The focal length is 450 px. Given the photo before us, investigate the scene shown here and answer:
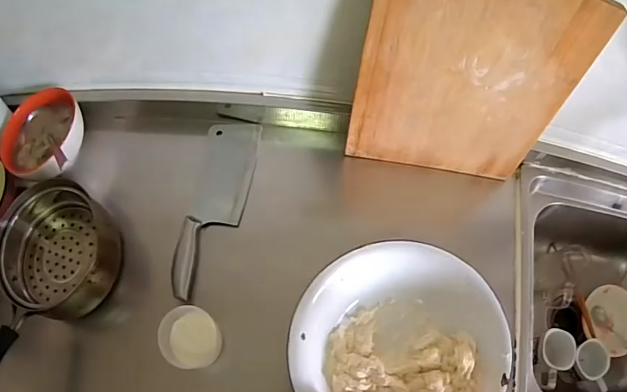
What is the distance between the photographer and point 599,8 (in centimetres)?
38.0

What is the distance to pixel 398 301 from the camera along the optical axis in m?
0.581

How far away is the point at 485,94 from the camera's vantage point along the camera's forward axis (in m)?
0.528

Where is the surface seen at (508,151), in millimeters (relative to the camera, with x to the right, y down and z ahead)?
(277, -72, 610)

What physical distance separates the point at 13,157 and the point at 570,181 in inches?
36.36

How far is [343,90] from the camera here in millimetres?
619

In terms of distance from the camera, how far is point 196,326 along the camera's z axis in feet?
1.740

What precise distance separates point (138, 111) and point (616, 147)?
0.855 meters

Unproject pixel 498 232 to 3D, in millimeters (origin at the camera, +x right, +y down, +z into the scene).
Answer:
(319, 57, 739)

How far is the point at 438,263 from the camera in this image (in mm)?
563

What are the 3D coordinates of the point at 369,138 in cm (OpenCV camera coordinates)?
(7.8, -8.2, 63.9)

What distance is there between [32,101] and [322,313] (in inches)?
23.12

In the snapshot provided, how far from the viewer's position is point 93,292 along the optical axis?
21.56 inches

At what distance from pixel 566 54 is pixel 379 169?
343 mm

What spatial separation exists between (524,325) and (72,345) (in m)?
0.712

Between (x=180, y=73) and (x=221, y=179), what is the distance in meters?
0.174

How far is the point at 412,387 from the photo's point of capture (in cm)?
51.2

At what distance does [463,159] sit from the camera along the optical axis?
2.141 ft
